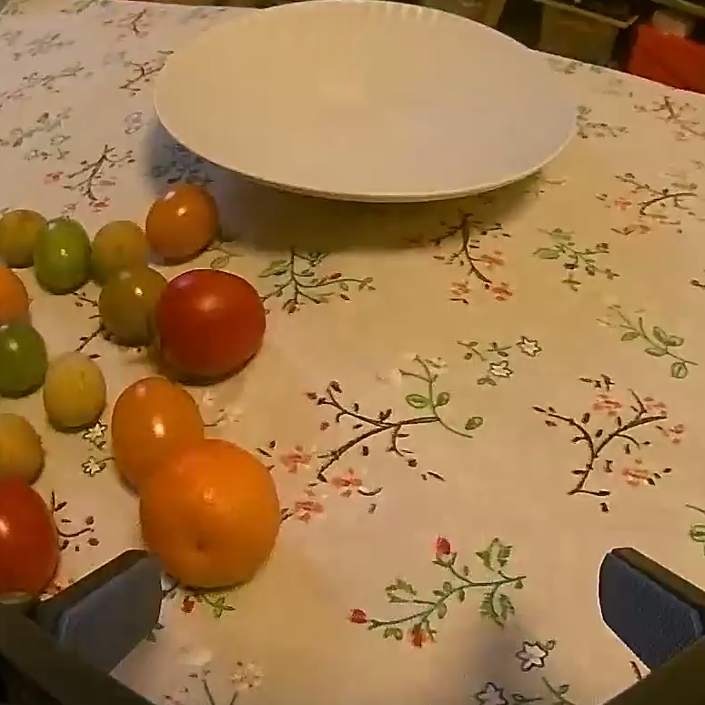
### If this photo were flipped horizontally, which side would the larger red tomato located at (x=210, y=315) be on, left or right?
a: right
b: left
a

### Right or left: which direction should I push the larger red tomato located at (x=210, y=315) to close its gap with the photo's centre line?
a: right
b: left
a

